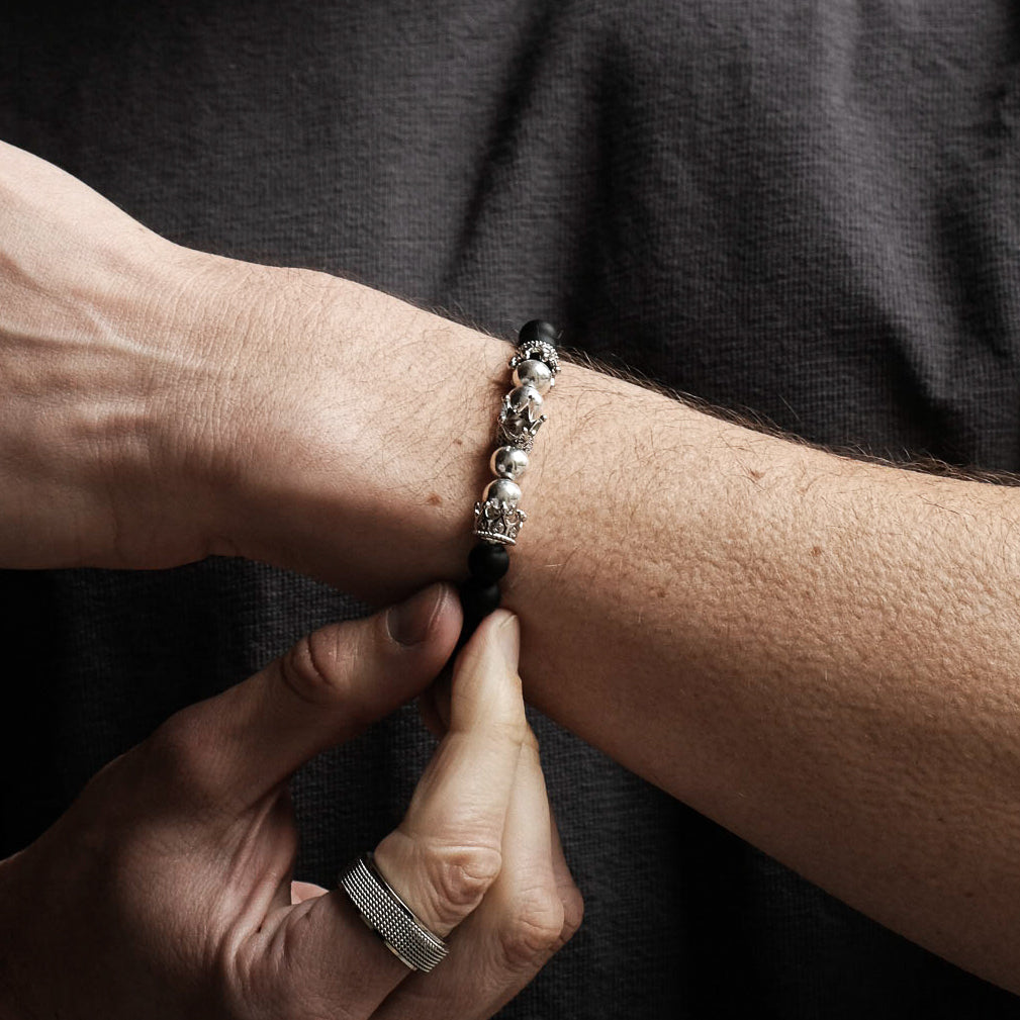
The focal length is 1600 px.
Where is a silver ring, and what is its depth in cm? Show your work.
Position in the image: (390, 916)
Edges: (348, 865), (434, 966)
Size in the image = √((434 - 348)² + (966 - 865)²) = 133 px
Actual size ≈ 2.3 cm
Distance = focal length · actual size / size in the image = 1600 · 2.3 / 133 = 27.7 cm
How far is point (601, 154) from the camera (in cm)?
38.2
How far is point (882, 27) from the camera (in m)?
0.38
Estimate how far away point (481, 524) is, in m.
0.30
